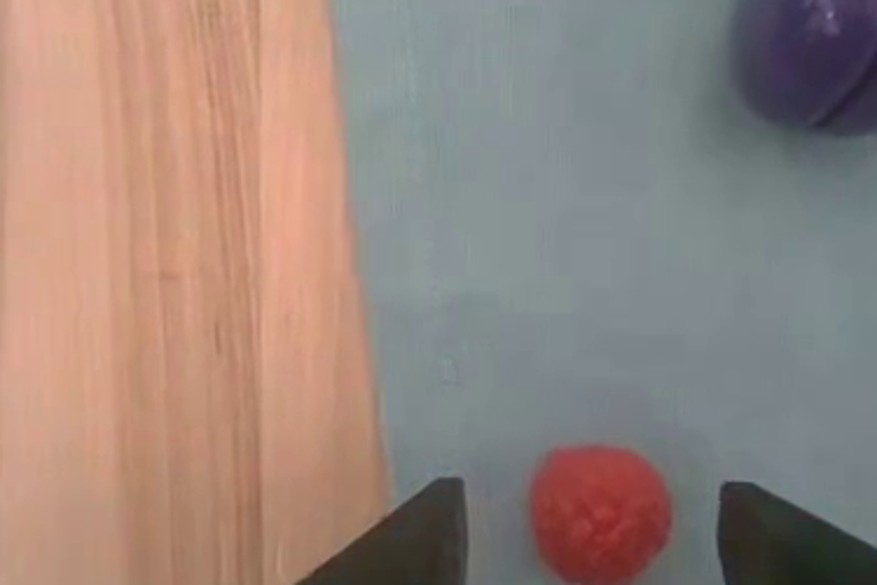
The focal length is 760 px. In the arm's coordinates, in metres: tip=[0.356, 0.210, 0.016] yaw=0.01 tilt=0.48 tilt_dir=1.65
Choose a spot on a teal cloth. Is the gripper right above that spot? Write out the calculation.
Teal cloth: pixel (723, 328)
Where the gripper would land: (608, 523)
Gap right in the image ~ 0.021 m
Gap up in the image ~ 0.032 m
Image right, in the arm's axes = (cos(yaw), sin(yaw)) = (cos(0.01), sin(0.01)) = (1.000, 0.010)
Image up, in the arm's axes = (-sin(yaw), cos(yaw)) = (-0.010, 1.000)
Move = gap right * image right + gap up * image up = 0.021 * (1.000, 0.010) + 0.032 * (-0.010, 1.000) = (0.021, 0.032) m
New position = tip + move = (0.356, 0.210) + (0.021, 0.032) = (0.377, 0.242) m
Length of the move = sqrt(0.021**2 + 0.032**2) = 0.038 m
Lined up (within 0.02 m)? 0.038 >= 0.02, so no
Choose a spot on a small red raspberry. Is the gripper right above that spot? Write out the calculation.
Small red raspberry: pixel (597, 513)
Where the gripper would land: (608, 523)
Gap right in the image ~ -0.001 m
Gap up in the image ~ 0.001 m
Image right, in the arm's axes = (cos(yaw), sin(yaw)) = (cos(0.01), sin(0.01)) = (1.000, 0.010)
Image up, in the arm's axes = (-sin(yaw), cos(yaw)) = (-0.010, 1.000)
Move = gap right * image right + gap up * image up = -0.001 * (1.000, 0.010) + 0.001 * (-0.010, 1.000) = (-0.001, 0.001) m
New position = tip + move = (0.356, 0.210) + (-0.001, 0.001) = (0.355, 0.211) m
Length of the move = sqrt((-0.001)**2 + 0.001**2) = 0.001 m
Lined up (within 0.02 m)? 0.001 < 0.02, so yes
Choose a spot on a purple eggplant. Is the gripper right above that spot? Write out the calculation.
Purple eggplant: pixel (850, 47)
Where the gripper would land: (608, 523)
Gap right in the image ~ 0.035 m
Gap up in the image ~ 0.067 m
Image right, in the arm's axes = (cos(yaw), sin(yaw)) = (cos(0.01), sin(0.01)) = (1.000, 0.010)
Image up, in the arm's axes = (-sin(yaw), cos(yaw)) = (-0.010, 1.000)
Move = gap right * image right + gap up * image up = 0.035 * (1.000, 0.010) + 0.067 * (-0.010, 1.000) = (0.034, 0.067) m
New position = tip + move = (0.356, 0.210) + (0.034, 0.067) = (0.390, 0.277) m
Length of the move = sqrt(0.034**2 + 0.067**2) = 0.075 m
Lined up (within 0.02 m)? 0.075 >= 0.02, so no
